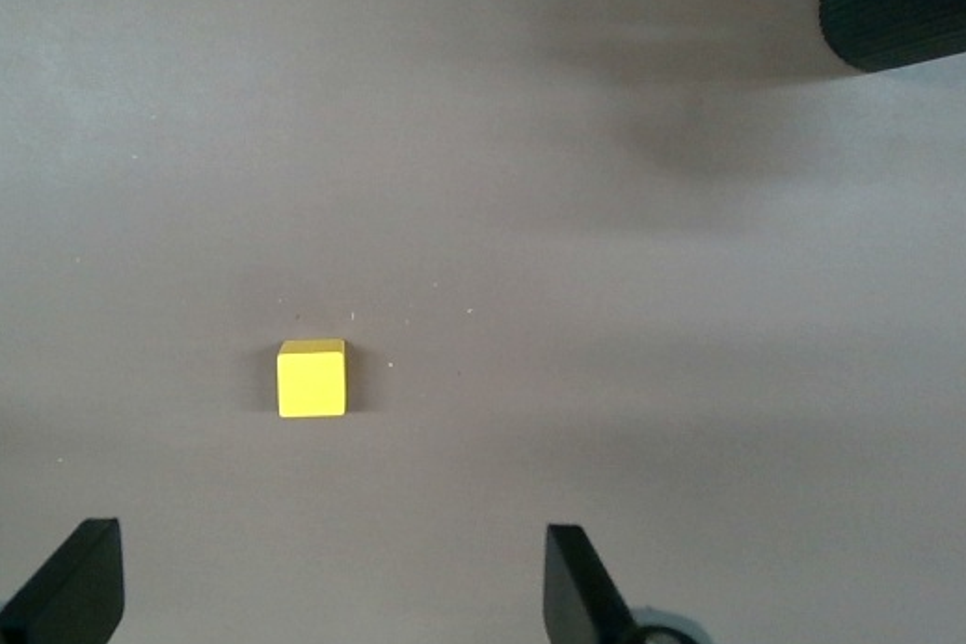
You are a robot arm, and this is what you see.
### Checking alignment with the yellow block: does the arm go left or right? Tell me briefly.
It's left for the yellow block.

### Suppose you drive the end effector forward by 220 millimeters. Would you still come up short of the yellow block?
Yes

